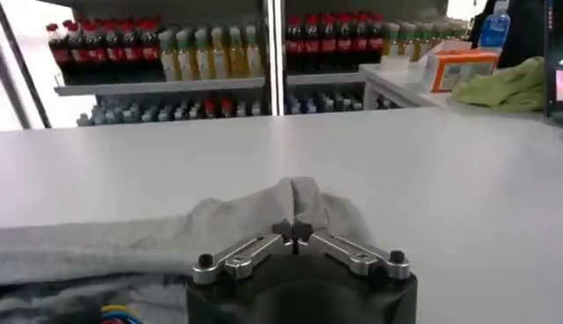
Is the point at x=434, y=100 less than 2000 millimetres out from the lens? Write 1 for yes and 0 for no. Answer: 1
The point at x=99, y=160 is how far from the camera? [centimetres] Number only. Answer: 42.8
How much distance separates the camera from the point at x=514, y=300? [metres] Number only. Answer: 0.211
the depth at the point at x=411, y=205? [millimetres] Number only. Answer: 316
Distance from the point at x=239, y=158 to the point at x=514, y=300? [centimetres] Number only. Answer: 33.4
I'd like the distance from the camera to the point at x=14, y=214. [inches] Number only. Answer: 12.3
